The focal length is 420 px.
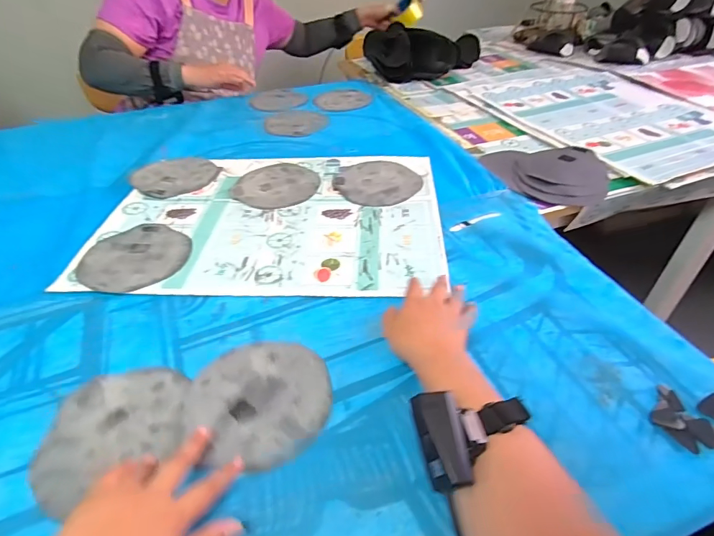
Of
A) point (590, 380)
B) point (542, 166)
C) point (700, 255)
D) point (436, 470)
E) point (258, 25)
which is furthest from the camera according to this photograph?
point (258, 25)

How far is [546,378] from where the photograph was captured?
436 mm

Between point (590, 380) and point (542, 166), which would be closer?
point (590, 380)

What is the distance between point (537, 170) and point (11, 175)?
3.434ft

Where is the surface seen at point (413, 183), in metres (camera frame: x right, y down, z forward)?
(0.102, -0.152, 0.762)

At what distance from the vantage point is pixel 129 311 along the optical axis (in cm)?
54.2

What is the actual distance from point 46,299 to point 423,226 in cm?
53.6

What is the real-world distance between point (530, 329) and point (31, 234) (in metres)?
0.77

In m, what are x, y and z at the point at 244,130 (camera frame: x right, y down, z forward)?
(-0.267, -0.327, 1.016)

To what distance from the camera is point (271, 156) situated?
0.90 meters

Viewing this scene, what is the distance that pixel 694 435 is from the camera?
0.38 metres

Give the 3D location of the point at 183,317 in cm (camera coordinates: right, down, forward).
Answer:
(-21.7, 6.3, 52.9)

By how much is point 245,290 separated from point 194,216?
22.6 cm

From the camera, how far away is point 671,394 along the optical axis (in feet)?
1.35

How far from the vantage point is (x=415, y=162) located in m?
0.83

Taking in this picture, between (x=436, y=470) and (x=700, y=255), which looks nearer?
(x=436, y=470)

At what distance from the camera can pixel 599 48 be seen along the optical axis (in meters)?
1.50

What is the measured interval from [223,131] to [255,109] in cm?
14.8

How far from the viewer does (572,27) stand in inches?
63.51

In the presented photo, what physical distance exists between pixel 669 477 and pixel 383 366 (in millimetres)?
275

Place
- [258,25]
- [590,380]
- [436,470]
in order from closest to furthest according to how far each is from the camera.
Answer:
[436,470] → [590,380] → [258,25]

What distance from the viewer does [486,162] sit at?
0.84 meters

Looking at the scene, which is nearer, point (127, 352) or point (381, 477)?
point (381, 477)
